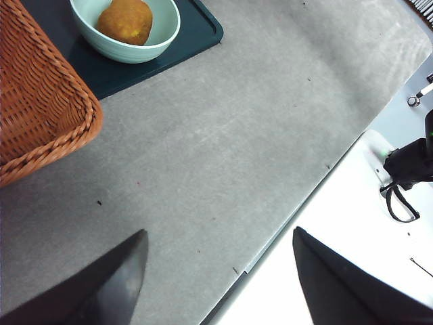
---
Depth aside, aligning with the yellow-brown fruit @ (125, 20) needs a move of 10.9 cm left and 9.9 cm up.
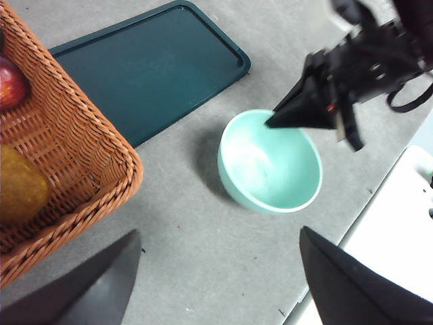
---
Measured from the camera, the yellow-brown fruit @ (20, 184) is 25.5 cm away.
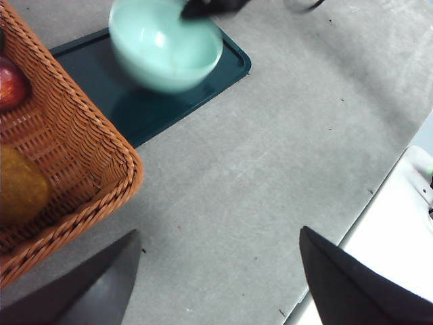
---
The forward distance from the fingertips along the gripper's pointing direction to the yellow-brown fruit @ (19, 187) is 12.6 cm.
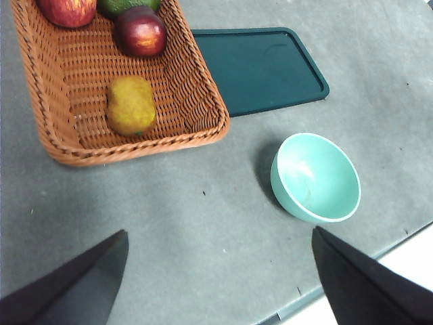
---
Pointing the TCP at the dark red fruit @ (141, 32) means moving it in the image up.
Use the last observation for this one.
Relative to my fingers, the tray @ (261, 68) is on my right.
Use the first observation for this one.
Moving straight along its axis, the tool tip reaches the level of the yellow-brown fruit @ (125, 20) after 27.5 cm.
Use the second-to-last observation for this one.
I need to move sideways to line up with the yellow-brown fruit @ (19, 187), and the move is 16.7 cm left.
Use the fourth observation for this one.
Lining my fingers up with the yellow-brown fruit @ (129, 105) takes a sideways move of 9.9 cm left.
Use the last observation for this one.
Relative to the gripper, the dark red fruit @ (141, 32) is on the left.
